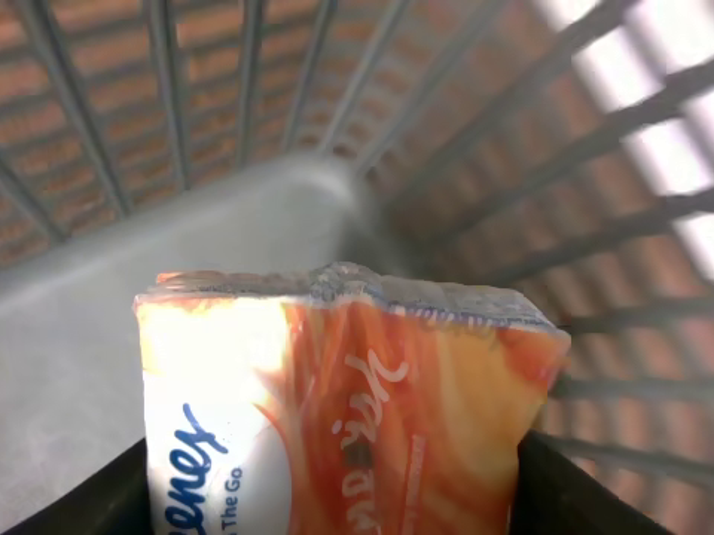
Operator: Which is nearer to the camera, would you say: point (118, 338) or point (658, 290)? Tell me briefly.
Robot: Point (658, 290) is closest.
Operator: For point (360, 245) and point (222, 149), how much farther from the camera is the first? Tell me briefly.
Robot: About 6.3 cm.
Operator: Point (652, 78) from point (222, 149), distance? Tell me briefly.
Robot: Around 19.6 cm.
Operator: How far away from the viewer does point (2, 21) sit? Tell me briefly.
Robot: Point (2, 21) sits about 12.5 cm away.
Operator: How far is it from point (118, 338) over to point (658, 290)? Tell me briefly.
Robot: The distance is about 26.3 cm.
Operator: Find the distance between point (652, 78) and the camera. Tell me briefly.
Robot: The depth is 16.0 cm.
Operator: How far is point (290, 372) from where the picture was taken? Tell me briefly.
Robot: About 6.7 cm.
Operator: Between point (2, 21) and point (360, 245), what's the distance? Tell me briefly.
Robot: Estimated: 22.6 cm.
